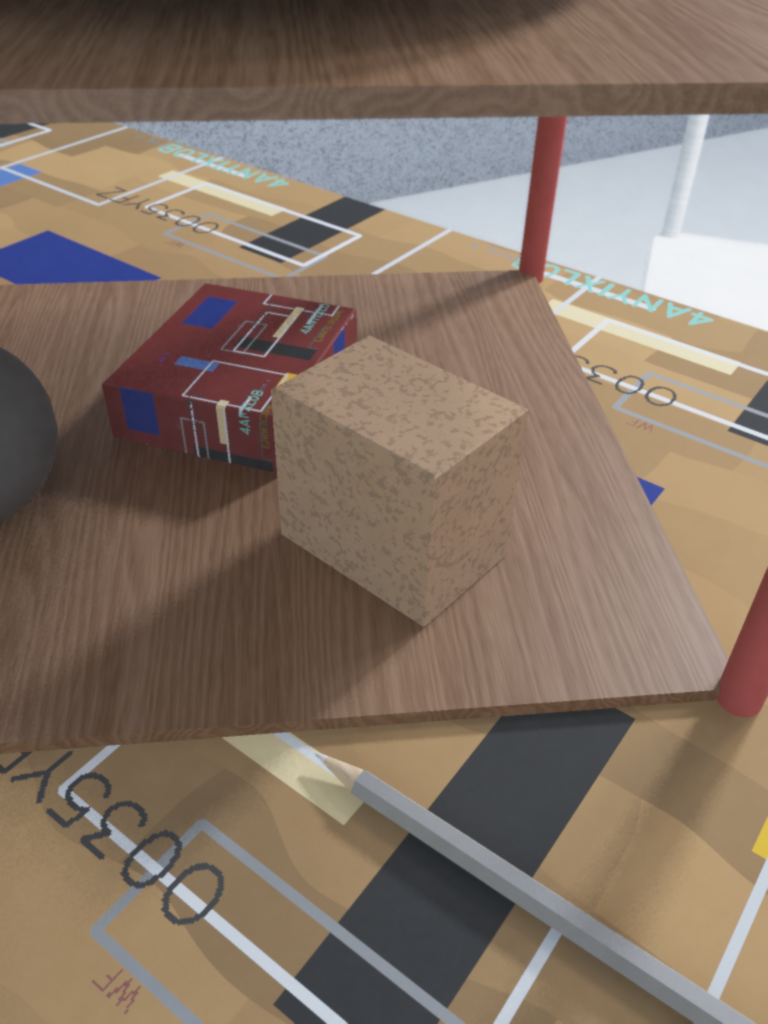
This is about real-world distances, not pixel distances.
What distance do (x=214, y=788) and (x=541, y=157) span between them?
0.336 meters

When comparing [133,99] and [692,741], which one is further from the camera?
[692,741]

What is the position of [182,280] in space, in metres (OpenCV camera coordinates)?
(-0.104, -0.120, 0.461)

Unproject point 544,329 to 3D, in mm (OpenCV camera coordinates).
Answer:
(77, -88, 430)

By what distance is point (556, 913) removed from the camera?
21.3cm

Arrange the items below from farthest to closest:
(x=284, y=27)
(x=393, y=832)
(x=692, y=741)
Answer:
(x=692, y=741)
(x=393, y=832)
(x=284, y=27)

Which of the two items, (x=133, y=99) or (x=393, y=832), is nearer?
(x=133, y=99)

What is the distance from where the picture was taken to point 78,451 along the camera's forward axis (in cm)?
35.0

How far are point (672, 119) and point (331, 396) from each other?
127.64 inches

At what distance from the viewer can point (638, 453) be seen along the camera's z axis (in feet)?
1.197

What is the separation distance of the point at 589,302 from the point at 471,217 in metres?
2.298

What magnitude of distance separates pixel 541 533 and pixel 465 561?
0.047 m

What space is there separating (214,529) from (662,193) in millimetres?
2833

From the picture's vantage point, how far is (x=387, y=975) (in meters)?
0.209

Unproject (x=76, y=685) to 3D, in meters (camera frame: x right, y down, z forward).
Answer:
(-0.091, 0.051, 0.264)

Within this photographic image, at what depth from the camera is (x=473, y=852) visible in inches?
8.84

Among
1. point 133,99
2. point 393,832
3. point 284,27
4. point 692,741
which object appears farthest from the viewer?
point 692,741

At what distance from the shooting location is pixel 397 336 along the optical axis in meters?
0.422

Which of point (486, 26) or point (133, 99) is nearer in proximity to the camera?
point (133, 99)

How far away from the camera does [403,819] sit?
0.763ft

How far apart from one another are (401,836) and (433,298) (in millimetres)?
291

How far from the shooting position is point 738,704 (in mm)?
264

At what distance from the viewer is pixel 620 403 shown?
39.2 centimetres
